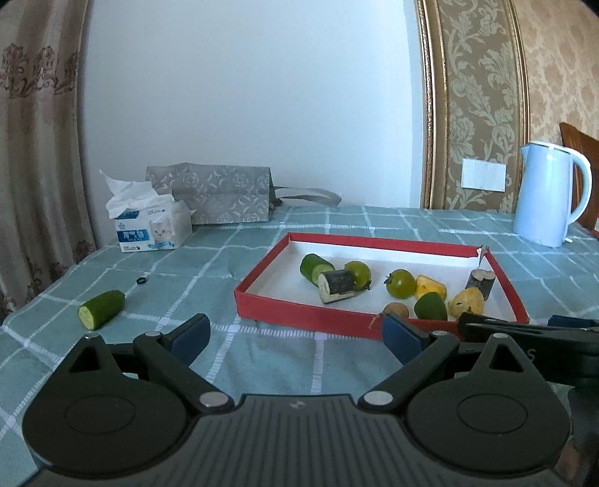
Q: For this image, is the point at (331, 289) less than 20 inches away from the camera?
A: yep
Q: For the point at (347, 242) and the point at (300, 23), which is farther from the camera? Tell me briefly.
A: The point at (300, 23).
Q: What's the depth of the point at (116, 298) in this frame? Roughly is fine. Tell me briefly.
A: 12 inches.
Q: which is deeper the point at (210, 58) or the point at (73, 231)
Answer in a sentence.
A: The point at (73, 231), it's more distant.
